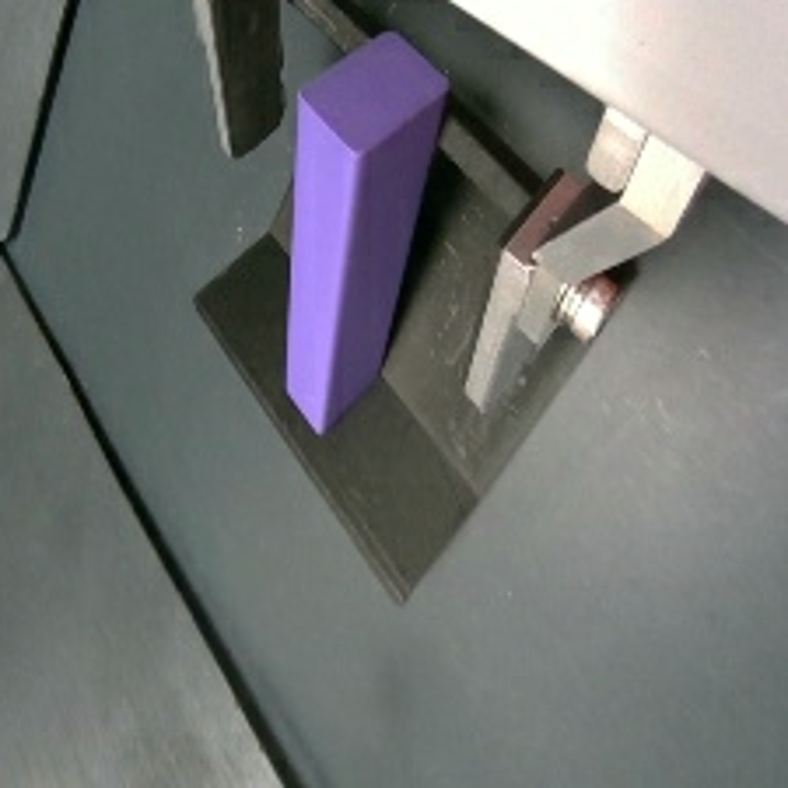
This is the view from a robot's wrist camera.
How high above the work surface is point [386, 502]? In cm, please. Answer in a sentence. Its height is 2.7 cm.
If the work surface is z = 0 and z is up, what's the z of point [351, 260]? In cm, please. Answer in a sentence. Its height is 7.2 cm.
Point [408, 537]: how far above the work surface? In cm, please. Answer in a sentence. It's 2.7 cm up.
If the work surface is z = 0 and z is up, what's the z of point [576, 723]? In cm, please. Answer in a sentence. Its height is 0.0 cm.
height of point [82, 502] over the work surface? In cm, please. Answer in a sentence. It's 2.3 cm up.
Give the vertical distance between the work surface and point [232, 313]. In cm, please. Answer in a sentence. It's 3.1 cm up.
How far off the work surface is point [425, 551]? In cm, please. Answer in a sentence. Its height is 2.6 cm.
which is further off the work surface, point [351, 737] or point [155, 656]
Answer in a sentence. It's point [155, 656].
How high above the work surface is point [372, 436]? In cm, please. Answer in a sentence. Its height is 1.9 cm.
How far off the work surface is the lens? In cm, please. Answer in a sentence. The camera is at 19.3 cm.
